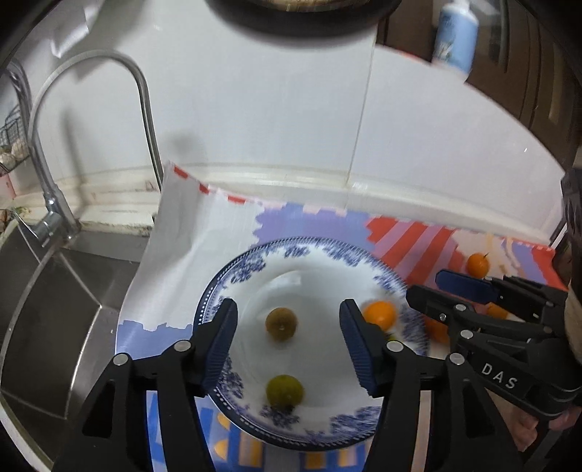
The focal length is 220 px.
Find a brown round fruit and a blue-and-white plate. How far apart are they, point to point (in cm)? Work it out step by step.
Brown round fruit: at (282, 320), depth ≈ 17.4 cm
Blue-and-white plate: at (308, 276), depth ≈ 23.4 cm
Gap across the image ≈ 3.9 cm
Depth gap = 23.4 - 17.4 = 6.0 cm
Total distance = √(gap across the image² + depth gap²) = √(3.9² + 6.0²) = 7.2 cm
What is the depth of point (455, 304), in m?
0.105
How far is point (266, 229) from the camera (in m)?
0.288
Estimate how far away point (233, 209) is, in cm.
29.3
